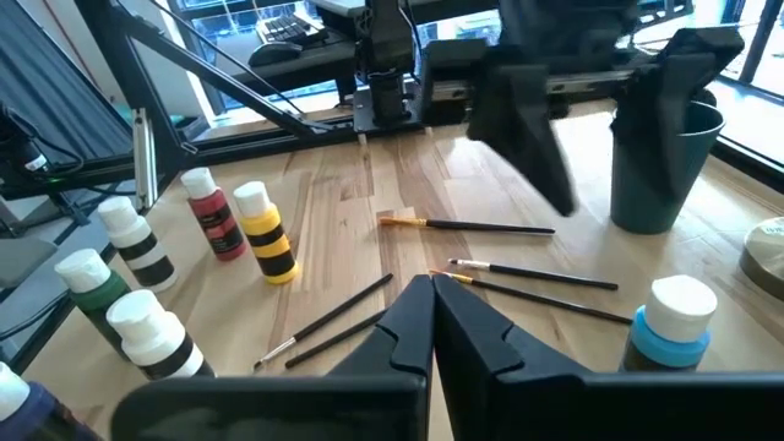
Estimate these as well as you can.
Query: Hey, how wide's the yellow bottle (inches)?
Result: The yellow bottle is approximately 1.3in in width.
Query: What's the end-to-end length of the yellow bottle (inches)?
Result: The real-world length of the yellow bottle comes to approximately 4.0in.
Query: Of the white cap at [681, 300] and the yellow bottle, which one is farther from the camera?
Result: Of the yellow bottle and the white cap at [681, 300], the one farther from the camera is the yellow bottle.
